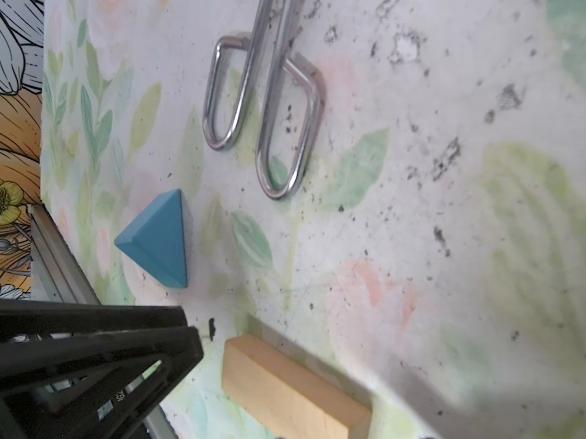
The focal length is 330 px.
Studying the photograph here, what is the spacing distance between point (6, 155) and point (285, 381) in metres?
0.492

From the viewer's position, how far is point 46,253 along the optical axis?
0.460m

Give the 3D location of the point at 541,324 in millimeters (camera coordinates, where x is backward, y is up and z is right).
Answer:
(-75, -25, 65)

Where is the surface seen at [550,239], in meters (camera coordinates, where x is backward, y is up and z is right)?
(-0.075, -0.004, 0.065)

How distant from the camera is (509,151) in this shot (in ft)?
0.276

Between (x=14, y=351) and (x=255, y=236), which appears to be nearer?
(x=14, y=351)

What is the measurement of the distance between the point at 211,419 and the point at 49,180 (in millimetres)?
353

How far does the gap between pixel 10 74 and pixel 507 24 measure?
520 mm

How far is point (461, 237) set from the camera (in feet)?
0.303

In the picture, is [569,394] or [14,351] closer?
[569,394]

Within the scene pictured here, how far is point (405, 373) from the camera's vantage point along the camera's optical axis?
10.4 centimetres

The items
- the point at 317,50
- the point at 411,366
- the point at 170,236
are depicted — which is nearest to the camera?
the point at 411,366

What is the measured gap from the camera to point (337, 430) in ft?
0.351

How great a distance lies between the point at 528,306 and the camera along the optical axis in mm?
78

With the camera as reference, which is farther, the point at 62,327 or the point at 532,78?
the point at 62,327

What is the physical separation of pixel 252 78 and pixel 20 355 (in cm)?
12.5

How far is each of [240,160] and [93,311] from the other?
0.286 feet

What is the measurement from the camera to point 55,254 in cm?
43.1

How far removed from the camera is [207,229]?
0.195 meters

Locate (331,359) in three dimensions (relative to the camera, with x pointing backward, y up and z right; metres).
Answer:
(-0.129, -0.053, 0.016)

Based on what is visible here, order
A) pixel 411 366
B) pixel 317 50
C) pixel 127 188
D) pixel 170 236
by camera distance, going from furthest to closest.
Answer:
pixel 127 188 → pixel 170 236 → pixel 317 50 → pixel 411 366

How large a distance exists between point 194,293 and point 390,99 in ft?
0.498

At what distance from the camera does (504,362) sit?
0.081m
